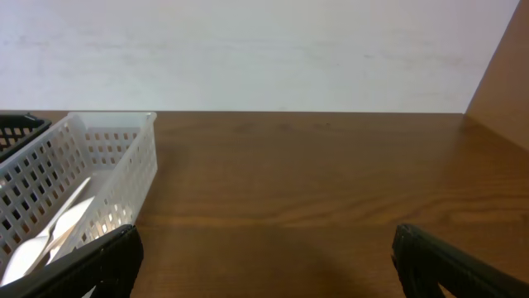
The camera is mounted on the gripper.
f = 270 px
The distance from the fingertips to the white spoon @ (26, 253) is 30 centimetres.
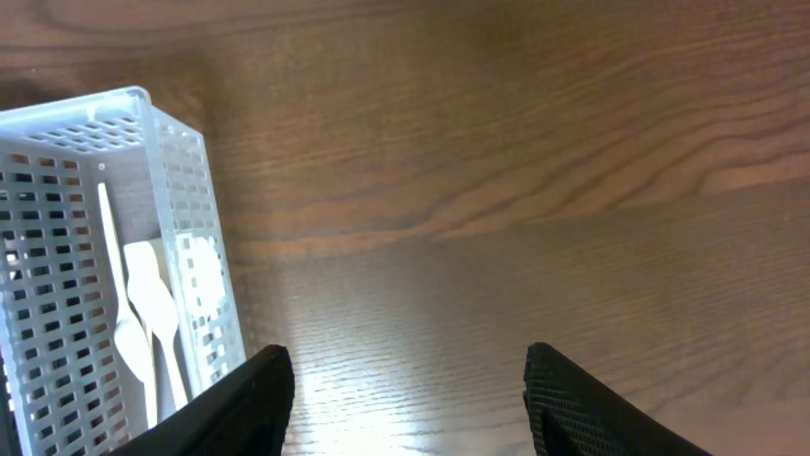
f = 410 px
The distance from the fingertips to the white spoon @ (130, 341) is 33 centimetres.
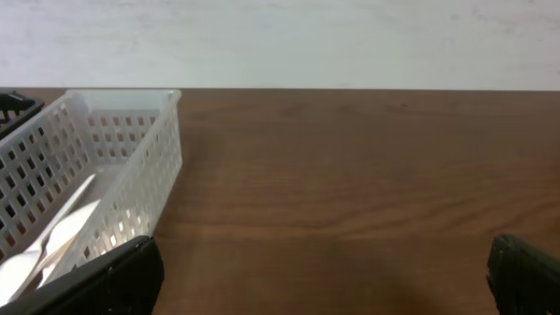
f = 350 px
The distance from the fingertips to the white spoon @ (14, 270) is 30 centimetres.
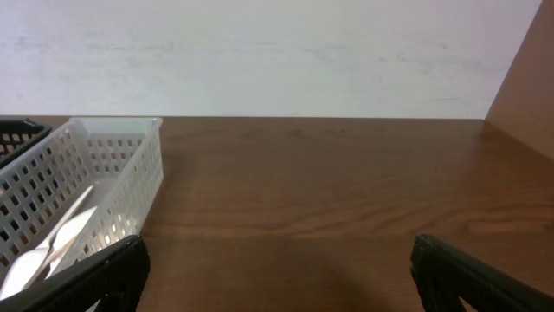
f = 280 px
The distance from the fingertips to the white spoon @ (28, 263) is 30 centimetres.
